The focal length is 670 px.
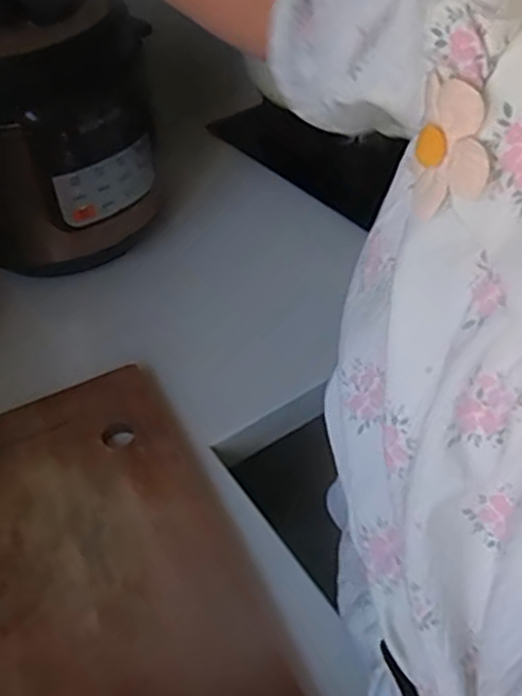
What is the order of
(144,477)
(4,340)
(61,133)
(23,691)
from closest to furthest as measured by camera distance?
(23,691), (144,477), (61,133), (4,340)

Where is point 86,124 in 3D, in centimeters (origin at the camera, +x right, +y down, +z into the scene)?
(-18.0, -23.1, 65.5)

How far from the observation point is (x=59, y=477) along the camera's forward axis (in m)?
0.577

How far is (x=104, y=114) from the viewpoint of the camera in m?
0.666

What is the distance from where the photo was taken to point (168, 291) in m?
0.803

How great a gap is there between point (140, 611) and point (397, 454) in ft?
0.999

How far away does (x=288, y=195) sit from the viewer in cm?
83.5

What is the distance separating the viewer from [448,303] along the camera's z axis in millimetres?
250

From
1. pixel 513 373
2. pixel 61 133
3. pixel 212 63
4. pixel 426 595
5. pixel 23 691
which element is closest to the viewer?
pixel 513 373

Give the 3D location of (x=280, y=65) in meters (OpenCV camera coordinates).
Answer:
(0.012, -0.167, 0.380)

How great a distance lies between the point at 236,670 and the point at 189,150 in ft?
2.628

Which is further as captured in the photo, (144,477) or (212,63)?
(212,63)

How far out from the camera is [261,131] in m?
1.133

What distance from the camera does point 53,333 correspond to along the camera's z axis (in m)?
0.742

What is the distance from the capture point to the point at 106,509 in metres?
0.556

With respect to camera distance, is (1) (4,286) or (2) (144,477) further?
(1) (4,286)

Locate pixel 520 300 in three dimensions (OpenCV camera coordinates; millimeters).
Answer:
(80, -16, 216)

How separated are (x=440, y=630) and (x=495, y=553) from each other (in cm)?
3.5

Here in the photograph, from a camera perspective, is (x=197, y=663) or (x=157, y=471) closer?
(x=197, y=663)

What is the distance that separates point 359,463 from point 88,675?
0.267 meters

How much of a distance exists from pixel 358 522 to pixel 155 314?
513mm

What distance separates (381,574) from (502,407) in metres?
0.121

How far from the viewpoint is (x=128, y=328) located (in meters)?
0.784
